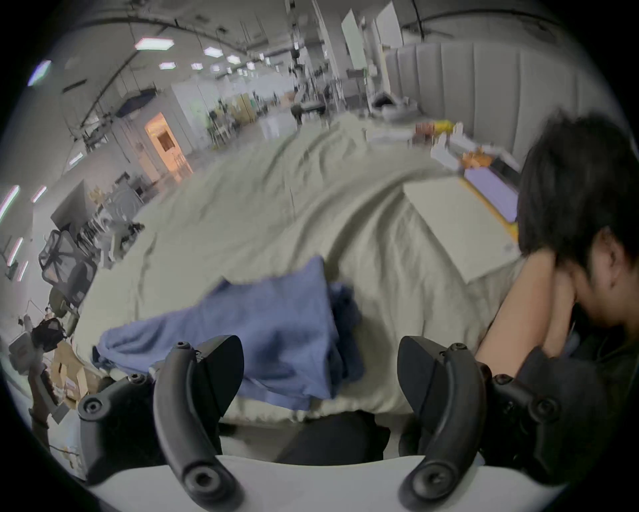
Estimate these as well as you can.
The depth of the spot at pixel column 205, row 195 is 58cm.
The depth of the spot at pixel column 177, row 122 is 426cm.
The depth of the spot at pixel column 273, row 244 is 32cm.
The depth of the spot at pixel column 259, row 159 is 65cm.
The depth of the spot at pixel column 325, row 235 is 30cm.
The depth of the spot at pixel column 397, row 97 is 56cm.
